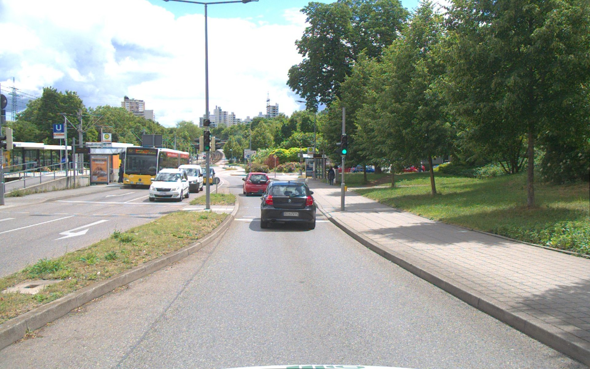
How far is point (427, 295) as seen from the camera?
6.87m

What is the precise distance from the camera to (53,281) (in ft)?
22.5

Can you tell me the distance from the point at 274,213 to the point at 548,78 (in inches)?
334

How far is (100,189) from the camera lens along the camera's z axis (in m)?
33.0

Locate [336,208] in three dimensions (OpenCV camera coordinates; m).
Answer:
(1.66, 1.15, 22.66)

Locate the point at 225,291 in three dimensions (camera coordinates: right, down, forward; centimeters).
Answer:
(-106, 149, 706)

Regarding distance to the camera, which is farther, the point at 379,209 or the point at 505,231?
the point at 379,209

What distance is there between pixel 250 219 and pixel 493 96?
30.0ft

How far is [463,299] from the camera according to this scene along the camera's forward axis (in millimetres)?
6606

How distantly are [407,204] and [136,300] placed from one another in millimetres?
15897

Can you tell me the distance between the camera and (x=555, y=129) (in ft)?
46.9

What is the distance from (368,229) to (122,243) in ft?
22.4

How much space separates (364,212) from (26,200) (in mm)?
16217

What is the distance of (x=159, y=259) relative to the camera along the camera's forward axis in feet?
28.6

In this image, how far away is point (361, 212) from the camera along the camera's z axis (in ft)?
66.1

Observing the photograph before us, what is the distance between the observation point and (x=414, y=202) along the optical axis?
22528 mm

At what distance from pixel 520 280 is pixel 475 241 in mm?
4142

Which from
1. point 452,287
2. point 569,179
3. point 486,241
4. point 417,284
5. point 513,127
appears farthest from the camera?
point 569,179

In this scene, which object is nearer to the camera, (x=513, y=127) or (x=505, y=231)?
(x=505, y=231)

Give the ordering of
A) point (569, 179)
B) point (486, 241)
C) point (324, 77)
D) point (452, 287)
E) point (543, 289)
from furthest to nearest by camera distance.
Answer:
point (324, 77), point (569, 179), point (486, 241), point (452, 287), point (543, 289)

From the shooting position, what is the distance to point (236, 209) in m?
21.1

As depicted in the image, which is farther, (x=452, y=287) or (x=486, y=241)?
(x=486, y=241)

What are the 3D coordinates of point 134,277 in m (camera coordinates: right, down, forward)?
(-2.44, 1.36, 7.34)
